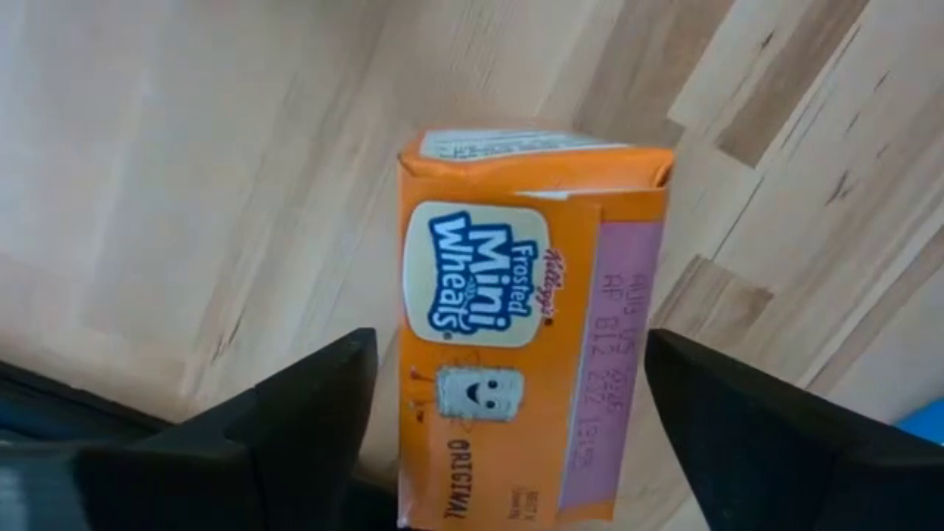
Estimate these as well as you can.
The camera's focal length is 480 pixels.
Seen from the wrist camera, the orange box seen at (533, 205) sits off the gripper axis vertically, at 1.6 inches up.
